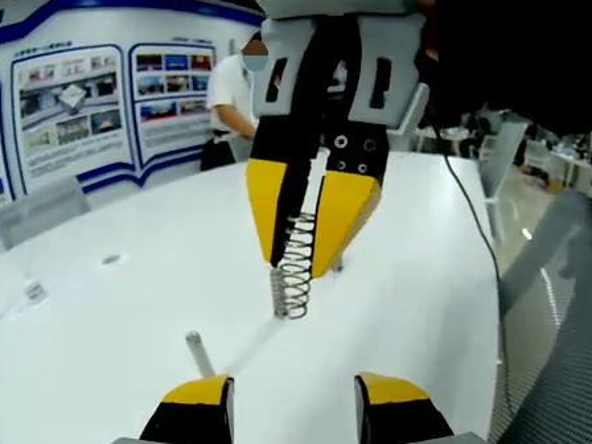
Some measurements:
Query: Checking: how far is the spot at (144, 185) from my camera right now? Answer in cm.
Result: 209.8
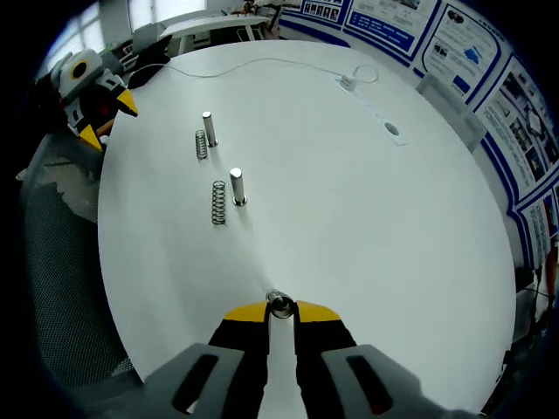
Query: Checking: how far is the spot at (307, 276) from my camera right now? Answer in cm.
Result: 19.2
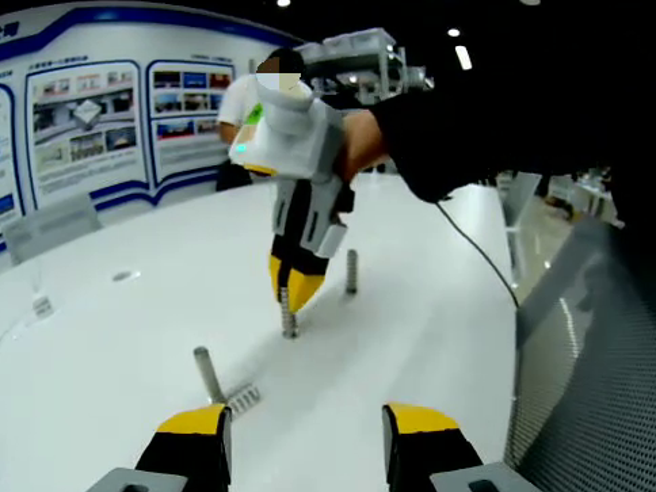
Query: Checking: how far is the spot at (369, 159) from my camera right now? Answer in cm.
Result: 23.5
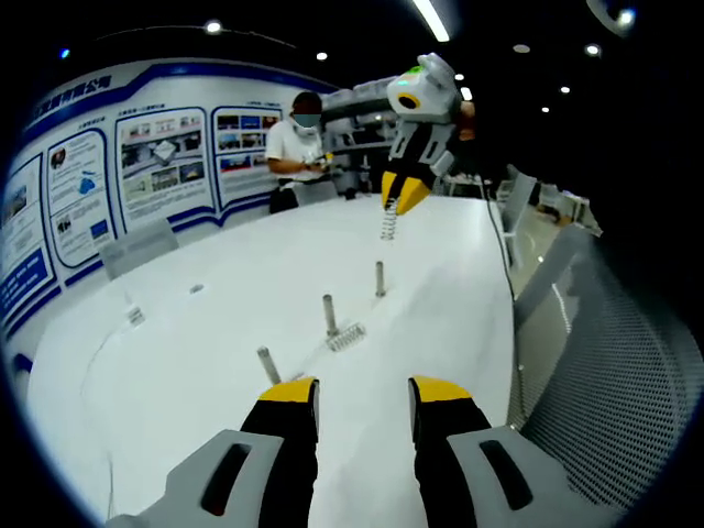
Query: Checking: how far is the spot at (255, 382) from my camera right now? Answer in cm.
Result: 22.3
